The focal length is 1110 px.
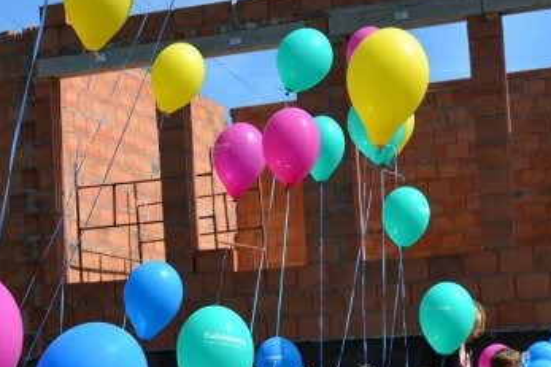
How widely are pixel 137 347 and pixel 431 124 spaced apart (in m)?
12.4

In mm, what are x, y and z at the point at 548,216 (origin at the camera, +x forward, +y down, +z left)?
(15568, 469, -3781)

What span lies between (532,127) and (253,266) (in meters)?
4.49

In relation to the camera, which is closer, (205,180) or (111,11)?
(111,11)

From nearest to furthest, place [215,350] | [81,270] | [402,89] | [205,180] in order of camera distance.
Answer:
[215,350] < [402,89] < [81,270] < [205,180]

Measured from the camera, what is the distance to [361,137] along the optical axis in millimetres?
7540

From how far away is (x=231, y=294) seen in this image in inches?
463

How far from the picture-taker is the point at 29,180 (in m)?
12.9

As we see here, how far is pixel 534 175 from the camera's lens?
15.5m

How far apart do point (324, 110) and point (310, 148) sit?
512cm

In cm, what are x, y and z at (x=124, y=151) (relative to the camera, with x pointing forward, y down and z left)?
(1481, -42, 201)

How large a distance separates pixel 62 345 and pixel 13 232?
9.59 meters

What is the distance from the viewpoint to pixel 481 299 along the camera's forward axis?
10732 mm

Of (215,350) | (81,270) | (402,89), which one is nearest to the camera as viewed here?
(215,350)

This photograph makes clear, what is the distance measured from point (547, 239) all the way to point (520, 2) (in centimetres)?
525

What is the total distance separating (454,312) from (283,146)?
1442mm

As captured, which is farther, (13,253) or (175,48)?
(13,253)

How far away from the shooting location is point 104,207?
14331mm

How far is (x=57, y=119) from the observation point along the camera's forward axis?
12971 millimetres

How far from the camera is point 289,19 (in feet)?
39.2

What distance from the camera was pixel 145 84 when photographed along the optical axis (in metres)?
15.1

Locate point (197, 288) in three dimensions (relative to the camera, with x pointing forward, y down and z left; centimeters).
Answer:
(1187, 112, 83)

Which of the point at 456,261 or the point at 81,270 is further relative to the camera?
the point at 81,270
